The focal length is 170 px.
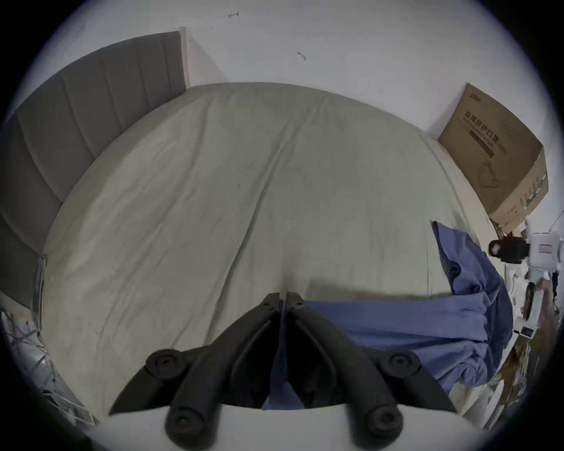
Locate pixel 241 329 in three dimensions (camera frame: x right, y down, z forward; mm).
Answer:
(-20, 49, 69)

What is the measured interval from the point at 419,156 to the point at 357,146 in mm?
272

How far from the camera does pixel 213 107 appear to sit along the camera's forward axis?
37.4 cm

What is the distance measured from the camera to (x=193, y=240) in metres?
0.169

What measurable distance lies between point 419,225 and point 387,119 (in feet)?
1.933

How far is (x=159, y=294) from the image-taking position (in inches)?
5.26

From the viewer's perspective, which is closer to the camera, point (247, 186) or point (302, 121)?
point (247, 186)

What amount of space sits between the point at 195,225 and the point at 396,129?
0.720m

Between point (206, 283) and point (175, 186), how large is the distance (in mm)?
152

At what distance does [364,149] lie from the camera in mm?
315

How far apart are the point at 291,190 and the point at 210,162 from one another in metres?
0.138

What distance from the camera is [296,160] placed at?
10.14 inches

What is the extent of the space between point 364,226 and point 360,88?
821 mm

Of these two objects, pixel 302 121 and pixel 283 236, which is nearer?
pixel 283 236

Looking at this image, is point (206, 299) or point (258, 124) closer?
point (206, 299)

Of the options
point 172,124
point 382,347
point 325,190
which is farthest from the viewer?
point 172,124

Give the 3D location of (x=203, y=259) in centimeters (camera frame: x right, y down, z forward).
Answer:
(-8.2, 3.4, 16.0)

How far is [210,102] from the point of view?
0.402m

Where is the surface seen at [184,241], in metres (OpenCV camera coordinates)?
(-0.110, 0.017, 0.167)

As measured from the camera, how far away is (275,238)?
0.593 feet

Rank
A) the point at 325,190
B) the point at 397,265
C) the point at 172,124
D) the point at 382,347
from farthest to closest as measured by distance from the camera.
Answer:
the point at 172,124 > the point at 325,190 > the point at 397,265 > the point at 382,347

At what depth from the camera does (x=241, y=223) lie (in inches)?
7.33

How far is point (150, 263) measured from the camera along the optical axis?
0.148 metres
